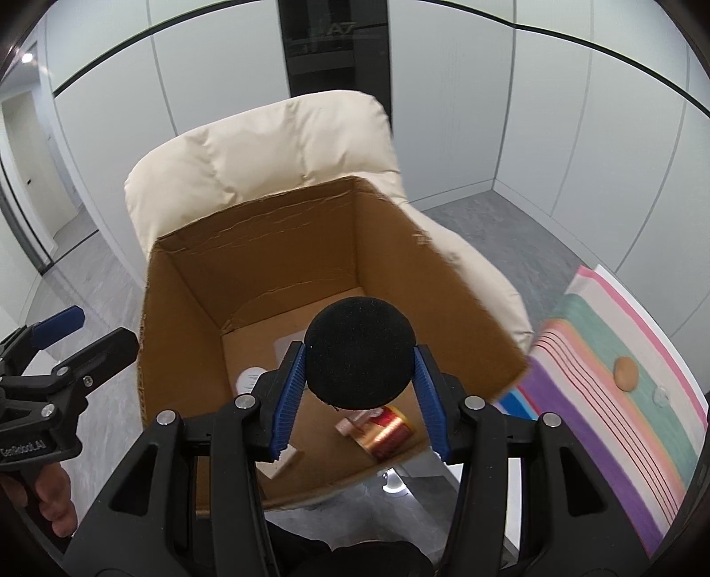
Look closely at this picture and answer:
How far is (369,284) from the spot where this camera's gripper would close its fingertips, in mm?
309

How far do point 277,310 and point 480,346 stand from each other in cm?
33.8

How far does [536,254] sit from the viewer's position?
1.099 meters

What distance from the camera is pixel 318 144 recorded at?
17.94 inches

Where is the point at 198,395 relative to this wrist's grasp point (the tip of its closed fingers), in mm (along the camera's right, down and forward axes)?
(-176, 92, 118)

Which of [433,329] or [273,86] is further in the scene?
[273,86]

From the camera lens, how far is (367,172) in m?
0.482

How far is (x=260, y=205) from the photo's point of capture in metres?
0.312

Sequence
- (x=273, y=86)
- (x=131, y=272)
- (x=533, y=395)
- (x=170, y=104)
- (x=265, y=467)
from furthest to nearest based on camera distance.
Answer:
(x=131, y=272) > (x=273, y=86) > (x=170, y=104) > (x=533, y=395) > (x=265, y=467)

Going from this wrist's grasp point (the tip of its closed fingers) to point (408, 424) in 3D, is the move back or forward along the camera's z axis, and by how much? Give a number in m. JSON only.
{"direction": "forward", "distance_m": 0.155}

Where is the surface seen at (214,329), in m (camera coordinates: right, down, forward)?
(-0.229, 0.083, 0.398)

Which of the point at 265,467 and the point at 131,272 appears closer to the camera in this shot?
the point at 265,467

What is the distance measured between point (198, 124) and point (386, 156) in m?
0.606

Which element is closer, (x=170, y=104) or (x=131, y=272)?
(x=170, y=104)

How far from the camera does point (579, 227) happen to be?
1.000 metres

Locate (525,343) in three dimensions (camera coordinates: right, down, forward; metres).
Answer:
(0.232, 0.088, 0.315)

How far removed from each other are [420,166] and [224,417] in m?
1.255

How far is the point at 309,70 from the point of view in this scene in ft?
2.192

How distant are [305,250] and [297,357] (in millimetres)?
300

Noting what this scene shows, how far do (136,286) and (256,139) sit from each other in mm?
1252

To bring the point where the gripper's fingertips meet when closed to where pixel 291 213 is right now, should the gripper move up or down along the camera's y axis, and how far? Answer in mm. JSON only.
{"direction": "up", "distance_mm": 122}

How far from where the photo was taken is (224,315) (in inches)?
16.11

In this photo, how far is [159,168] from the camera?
0.349 metres

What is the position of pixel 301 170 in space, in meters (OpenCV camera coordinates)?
(-0.102, -0.204, 0.481)

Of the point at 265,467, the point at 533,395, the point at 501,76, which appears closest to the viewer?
the point at 265,467

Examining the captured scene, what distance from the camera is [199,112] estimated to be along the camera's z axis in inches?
23.84

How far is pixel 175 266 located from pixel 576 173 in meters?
1.490
